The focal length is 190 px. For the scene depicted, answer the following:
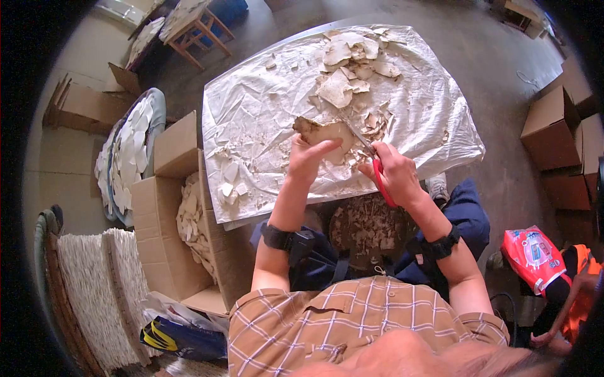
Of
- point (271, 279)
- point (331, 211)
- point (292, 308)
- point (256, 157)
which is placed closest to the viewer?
point (292, 308)

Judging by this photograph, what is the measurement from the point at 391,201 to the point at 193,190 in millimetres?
829

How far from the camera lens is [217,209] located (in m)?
0.570

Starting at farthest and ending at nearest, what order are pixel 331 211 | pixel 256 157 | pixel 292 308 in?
pixel 331 211 → pixel 256 157 → pixel 292 308

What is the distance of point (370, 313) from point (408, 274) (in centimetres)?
23.3

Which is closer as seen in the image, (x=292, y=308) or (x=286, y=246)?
(x=292, y=308)

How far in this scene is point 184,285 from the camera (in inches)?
29.45

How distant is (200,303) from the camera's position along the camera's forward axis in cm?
68.5

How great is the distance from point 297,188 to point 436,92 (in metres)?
0.489

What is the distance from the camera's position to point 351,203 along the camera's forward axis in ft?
2.469

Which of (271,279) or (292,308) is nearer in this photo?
(292,308)

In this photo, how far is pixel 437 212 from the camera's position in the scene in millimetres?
285

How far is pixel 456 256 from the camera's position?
0.855 ft

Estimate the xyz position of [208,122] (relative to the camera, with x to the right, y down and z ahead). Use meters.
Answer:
(-0.399, -0.289, 0.597)

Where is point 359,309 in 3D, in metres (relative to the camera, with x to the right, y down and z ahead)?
(0.063, 0.156, 0.240)

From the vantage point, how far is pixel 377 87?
1.503ft

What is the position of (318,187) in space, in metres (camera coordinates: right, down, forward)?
(0.006, -0.033, 0.492)

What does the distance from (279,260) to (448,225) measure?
12.36 inches

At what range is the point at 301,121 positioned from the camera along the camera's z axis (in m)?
0.296

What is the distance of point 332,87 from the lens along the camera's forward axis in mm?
471

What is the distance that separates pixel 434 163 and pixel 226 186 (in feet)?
1.962

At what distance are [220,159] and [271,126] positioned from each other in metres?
0.205
